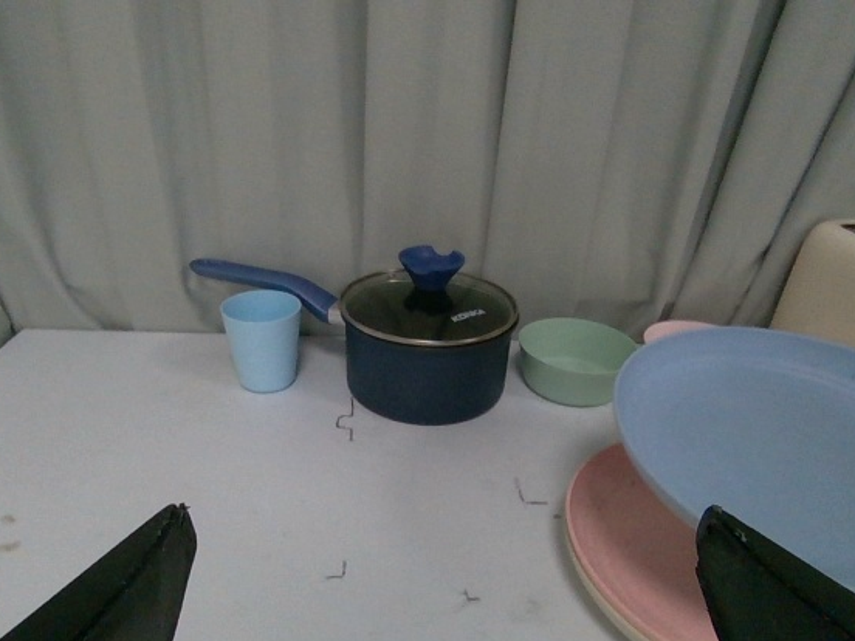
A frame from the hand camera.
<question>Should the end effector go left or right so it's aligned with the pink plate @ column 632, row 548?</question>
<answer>Right, no doubt.</answer>
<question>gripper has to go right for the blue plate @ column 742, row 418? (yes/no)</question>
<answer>Yes</answer>
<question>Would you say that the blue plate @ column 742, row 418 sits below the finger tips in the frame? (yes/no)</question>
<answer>No.</answer>
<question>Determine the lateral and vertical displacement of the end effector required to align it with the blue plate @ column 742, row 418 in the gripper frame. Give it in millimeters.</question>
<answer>You'd move 234 millimeters right and 155 millimeters down.</answer>
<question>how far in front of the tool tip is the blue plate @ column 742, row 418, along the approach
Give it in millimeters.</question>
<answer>260 millimeters or so.</answer>
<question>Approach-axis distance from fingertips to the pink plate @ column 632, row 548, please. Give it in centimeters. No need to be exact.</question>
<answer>Around 23 centimeters forward.</answer>
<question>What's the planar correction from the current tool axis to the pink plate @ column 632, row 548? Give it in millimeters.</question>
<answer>Go 168 millimeters right and 243 millimeters down.</answer>
